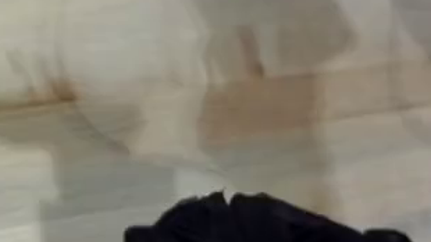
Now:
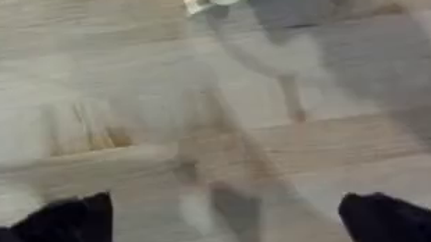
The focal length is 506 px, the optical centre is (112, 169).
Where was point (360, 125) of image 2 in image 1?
[318, 82]
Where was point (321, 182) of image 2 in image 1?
[276, 142]
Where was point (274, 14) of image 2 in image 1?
out of view
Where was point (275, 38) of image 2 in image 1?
out of view
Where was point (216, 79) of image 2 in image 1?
[170, 28]
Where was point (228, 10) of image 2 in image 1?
out of view
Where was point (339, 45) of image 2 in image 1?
out of view
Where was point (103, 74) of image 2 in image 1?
[45, 17]
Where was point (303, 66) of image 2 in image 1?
[263, 16]
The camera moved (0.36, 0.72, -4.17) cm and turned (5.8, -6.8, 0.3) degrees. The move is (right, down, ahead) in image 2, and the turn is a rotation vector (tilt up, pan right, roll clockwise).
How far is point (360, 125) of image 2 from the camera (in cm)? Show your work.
Match in image 1: (318, 82)
Lens distortion: small
Corrected for the turn = (318, 82) rotated by (-5.8, 6.8, -0.3) degrees = (388, 129)
Disparity in x = 388 - 360 = 28 px
Pixels from centre = 388 - 112 = 276 px
Depth = (focal length * move right - pixels from centre * move ahead) / disparity = (506 * 0.36 - 276 * (-4.17)) / 28 = (182.16 - (-1150.92)) / 28 = 1333.08 / 28 = 47.6 cm
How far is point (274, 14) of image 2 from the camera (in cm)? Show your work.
Match in image 1: out of view, so can't triangulate
Estimated depth ≈ 47.5 cm
